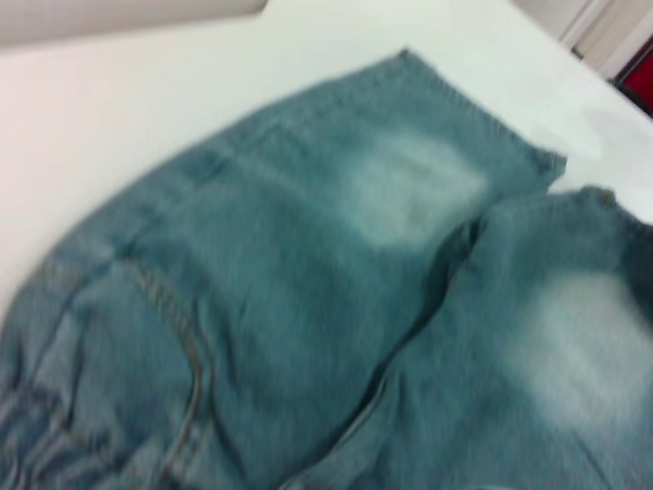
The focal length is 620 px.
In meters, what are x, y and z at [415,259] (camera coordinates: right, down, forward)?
(0.056, 0.007, 0.361)

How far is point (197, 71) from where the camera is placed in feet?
1.385

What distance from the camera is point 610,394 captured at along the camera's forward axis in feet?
1.173

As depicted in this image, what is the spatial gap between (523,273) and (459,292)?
2.47 inches

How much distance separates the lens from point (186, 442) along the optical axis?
0.236 m

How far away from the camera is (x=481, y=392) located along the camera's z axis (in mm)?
317

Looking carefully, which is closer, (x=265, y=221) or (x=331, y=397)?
(x=331, y=397)

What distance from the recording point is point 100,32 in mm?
435

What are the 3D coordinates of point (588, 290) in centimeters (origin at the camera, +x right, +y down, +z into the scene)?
(17.9, 2.8, 41.7)

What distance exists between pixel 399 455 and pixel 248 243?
0.125 metres

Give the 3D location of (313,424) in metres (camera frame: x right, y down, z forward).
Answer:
(-0.002, 0.074, 0.262)

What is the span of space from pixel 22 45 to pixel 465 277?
31.2 centimetres

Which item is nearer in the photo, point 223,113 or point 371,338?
point 371,338

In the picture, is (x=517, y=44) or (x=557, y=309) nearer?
(x=557, y=309)

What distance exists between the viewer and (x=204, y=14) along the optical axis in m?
0.496

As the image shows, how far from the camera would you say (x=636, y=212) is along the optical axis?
555 millimetres

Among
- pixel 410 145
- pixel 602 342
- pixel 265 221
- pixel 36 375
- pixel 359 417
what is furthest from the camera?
pixel 410 145

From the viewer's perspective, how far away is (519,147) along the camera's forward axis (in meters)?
0.524

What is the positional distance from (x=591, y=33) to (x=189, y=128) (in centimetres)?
206.5

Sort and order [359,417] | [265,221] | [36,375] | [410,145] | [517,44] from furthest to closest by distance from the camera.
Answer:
1. [517,44]
2. [410,145]
3. [265,221]
4. [359,417]
5. [36,375]

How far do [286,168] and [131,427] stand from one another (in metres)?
0.189

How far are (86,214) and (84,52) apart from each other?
0.136 metres

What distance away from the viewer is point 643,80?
7.472 ft
